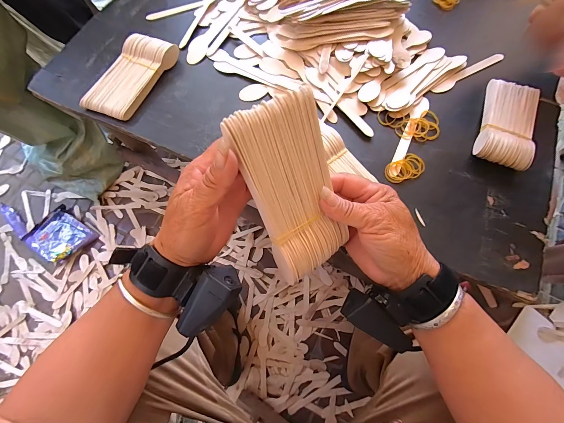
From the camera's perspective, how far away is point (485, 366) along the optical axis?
0.727 feet

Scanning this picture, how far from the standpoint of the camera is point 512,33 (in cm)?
49.9

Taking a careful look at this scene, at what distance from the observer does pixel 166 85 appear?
45.5 cm

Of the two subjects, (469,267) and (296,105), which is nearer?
(296,105)

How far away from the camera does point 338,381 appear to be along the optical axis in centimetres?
68.9

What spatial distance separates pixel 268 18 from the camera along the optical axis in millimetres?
492

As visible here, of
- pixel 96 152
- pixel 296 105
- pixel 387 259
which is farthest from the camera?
pixel 96 152

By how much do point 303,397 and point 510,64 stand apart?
2.822ft

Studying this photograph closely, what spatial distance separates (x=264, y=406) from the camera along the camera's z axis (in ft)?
2.175

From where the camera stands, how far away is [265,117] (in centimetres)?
19.7

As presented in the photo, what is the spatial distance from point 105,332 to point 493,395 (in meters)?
0.327

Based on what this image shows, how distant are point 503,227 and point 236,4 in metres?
0.594

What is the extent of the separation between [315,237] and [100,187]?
853 millimetres

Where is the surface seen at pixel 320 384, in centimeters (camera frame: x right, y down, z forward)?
(10.0, 44.9, 69.2)

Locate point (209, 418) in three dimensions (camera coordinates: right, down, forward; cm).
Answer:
(-9.3, 26.5, 34.1)

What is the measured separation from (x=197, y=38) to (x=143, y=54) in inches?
4.14

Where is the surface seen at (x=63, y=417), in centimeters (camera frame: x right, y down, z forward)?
(-18.1, 17.1, 22.1)

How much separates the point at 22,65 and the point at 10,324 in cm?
67.8

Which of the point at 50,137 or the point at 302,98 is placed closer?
the point at 302,98

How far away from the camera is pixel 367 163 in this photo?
395 mm

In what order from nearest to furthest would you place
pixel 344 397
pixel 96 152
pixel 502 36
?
pixel 502 36, pixel 344 397, pixel 96 152

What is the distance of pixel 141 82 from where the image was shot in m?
0.430
